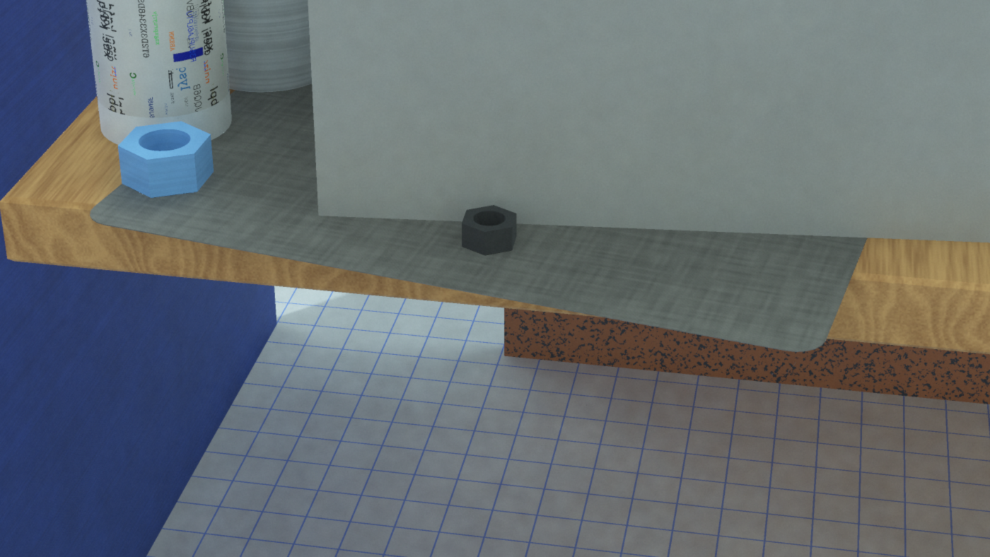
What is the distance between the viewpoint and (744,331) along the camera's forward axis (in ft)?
2.128

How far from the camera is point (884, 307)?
0.689 m

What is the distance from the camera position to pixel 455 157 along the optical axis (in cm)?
70.7

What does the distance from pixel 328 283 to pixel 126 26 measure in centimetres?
13.4

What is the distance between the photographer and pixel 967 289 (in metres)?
0.680

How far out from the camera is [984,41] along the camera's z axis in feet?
2.189

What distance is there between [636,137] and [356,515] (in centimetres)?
124.6

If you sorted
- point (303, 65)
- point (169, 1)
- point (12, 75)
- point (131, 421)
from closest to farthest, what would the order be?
1. point (169, 1)
2. point (303, 65)
3. point (12, 75)
4. point (131, 421)

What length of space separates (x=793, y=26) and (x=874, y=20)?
0.029m

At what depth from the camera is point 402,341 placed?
2.189 m

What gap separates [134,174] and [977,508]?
135.7 centimetres

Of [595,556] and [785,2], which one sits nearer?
[785,2]

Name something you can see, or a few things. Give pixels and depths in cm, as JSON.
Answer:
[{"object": "nut", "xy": [165, 159], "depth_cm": 73.1}]

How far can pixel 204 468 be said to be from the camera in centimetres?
196.4

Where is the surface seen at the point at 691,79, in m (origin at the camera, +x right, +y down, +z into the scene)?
(0.072, -0.073, 0.684)

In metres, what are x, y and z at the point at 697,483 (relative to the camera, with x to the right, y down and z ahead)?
(0.211, 0.214, 1.941)

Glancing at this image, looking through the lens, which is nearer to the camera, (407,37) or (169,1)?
(407,37)

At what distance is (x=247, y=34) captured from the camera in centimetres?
81.0
